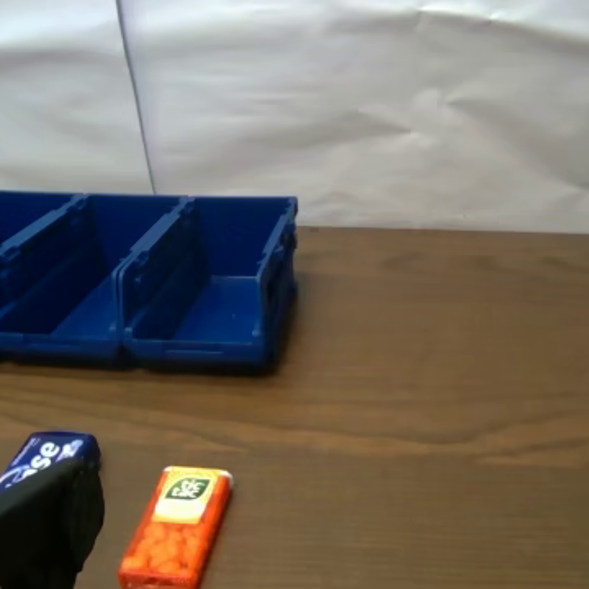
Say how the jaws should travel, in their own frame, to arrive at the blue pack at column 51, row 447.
The hand-frame displacement from the fingertips to the blue pack at column 51, row 447 is 173 mm to the left, 140 mm down and 146 mm forward.
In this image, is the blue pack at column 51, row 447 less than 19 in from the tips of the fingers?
yes
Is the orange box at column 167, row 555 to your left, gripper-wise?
yes
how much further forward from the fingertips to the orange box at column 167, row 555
Estimated 87 mm.
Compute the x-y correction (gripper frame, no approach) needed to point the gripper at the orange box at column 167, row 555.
The gripper should go 89 mm to the left and 148 mm down.
